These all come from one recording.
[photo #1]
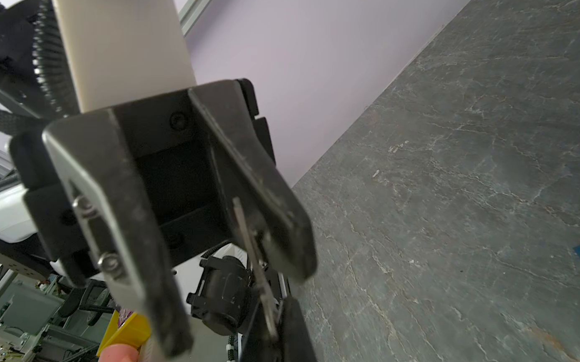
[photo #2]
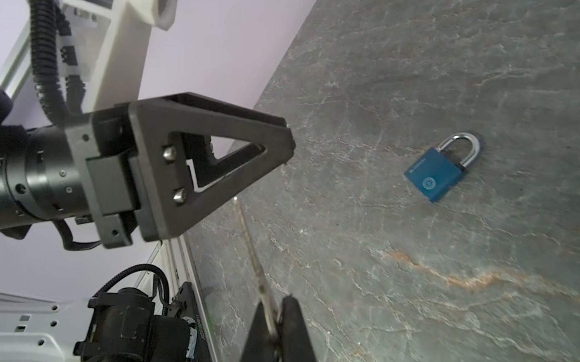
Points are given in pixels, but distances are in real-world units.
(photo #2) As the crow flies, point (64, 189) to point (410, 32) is 0.396 m.
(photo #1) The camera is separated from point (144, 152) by 0.106 m.
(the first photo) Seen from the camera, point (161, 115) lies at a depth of 0.106 m.
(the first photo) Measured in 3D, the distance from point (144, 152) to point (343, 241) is 0.397 m.
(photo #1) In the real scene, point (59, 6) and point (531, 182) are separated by 0.404 m, point to point.
